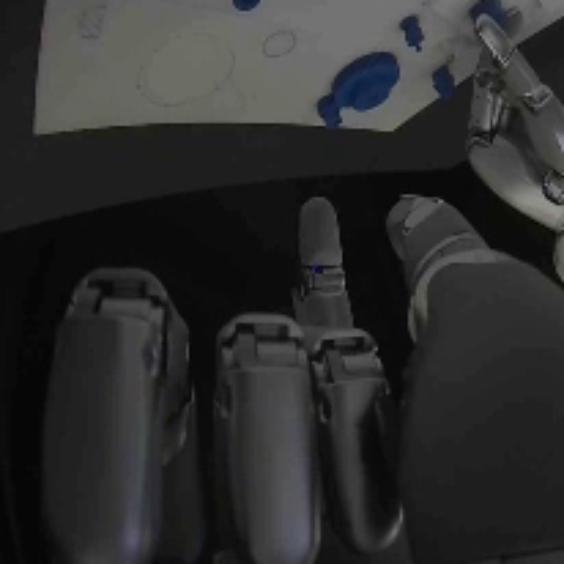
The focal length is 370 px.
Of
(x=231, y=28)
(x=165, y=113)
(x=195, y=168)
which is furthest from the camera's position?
(x=195, y=168)

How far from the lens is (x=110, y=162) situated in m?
0.296

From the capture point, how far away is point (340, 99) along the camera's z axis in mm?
301

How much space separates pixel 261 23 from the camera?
20.8 cm

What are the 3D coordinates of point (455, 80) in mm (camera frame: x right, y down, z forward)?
(183, -184, 354)

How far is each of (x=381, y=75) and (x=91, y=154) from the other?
0.237 m

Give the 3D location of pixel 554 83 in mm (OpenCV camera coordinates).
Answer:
(407, -262, 432)

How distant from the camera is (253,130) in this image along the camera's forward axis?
1.106 feet

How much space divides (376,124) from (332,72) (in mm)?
146

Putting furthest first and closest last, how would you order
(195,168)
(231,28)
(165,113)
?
(195,168), (165,113), (231,28)

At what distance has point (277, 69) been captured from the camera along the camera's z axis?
259 millimetres

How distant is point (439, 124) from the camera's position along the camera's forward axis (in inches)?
18.93

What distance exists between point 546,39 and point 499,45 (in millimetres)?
171

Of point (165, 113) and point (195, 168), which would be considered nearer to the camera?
point (165, 113)

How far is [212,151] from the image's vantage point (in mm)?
351

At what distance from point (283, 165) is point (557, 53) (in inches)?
14.49

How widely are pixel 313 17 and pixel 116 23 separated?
0.359 ft

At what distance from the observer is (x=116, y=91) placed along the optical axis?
0.216 metres

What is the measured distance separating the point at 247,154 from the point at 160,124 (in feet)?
0.404

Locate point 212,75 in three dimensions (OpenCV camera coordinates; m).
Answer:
(-0.052, -0.110, 0.239)

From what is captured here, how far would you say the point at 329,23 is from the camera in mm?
225
